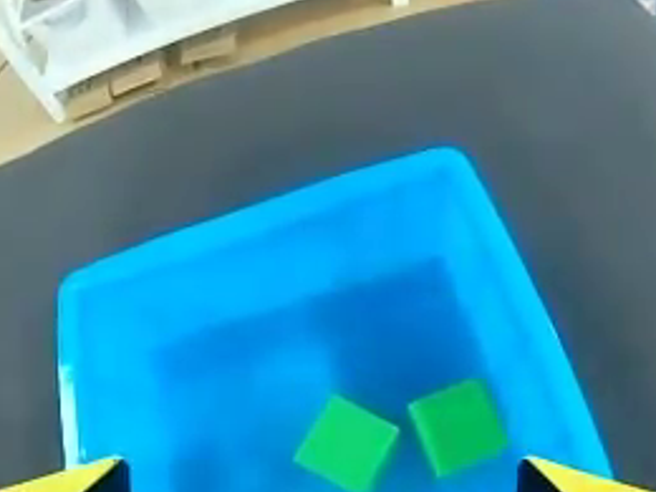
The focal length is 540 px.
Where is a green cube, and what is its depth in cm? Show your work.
Position in the image: (351, 442)
Edges: (312, 427), (384, 465)
Apparent size = sqrt((384 - 312)^2 + (465 - 427)^2) = 81 px
Physical size: about 3.0 cm
Depth = focal length * physical size / apparent size = 540 * 3.0 / 81 = 20.0 cm
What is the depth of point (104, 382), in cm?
20.0
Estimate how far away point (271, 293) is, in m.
0.23
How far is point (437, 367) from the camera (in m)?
0.23
